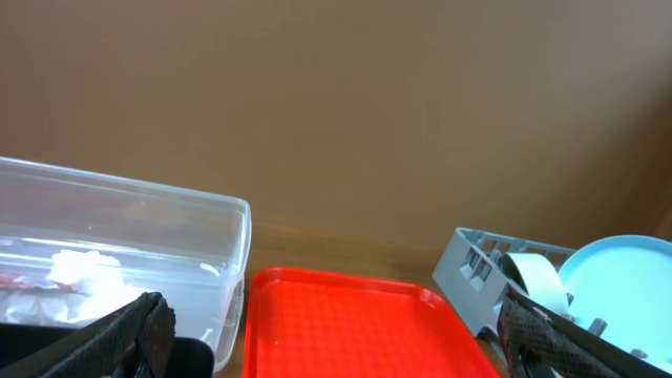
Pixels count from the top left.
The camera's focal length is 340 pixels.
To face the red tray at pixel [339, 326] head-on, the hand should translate 0.4 centimeters right and 27.1 centimeters down.
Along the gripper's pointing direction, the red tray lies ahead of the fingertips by 24.0 centimeters.
